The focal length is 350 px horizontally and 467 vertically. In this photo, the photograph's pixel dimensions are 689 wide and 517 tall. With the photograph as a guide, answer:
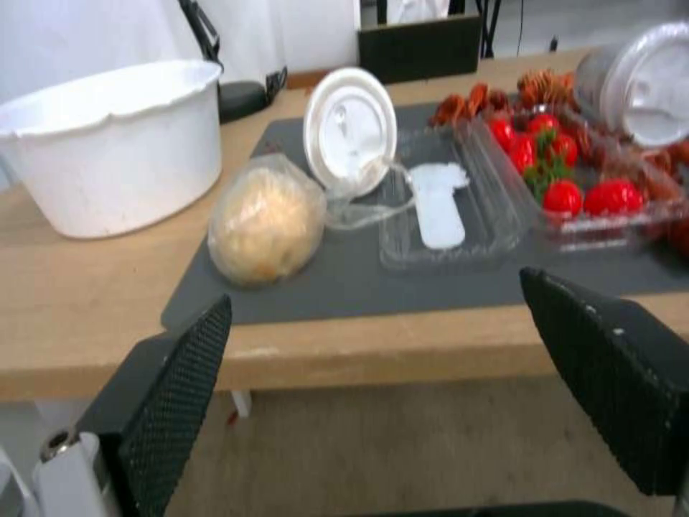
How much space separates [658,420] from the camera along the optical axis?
69mm

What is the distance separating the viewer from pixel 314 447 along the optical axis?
3.325 feet

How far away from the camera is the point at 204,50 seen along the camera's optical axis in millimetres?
622

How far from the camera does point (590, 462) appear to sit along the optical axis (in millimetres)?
913

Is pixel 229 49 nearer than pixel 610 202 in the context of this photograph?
No

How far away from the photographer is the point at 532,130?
368 mm

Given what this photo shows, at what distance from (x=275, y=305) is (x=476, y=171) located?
21.3 cm

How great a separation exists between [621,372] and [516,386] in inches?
45.46

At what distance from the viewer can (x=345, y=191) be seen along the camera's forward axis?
310 mm

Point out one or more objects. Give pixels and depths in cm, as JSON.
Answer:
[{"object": "lump bag", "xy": [265, 222], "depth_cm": 25.4}]

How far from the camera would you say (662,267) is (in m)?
0.232

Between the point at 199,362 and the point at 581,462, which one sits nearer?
the point at 199,362

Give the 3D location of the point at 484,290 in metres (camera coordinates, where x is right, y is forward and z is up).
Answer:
(0.097, 0.237, -0.014)

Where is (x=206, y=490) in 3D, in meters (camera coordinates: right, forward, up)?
(-0.380, 0.969, -0.476)

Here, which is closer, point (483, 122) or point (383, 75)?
point (483, 122)

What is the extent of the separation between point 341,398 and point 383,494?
279 millimetres

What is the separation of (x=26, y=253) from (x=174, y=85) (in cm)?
22.8

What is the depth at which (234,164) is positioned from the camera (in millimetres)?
465
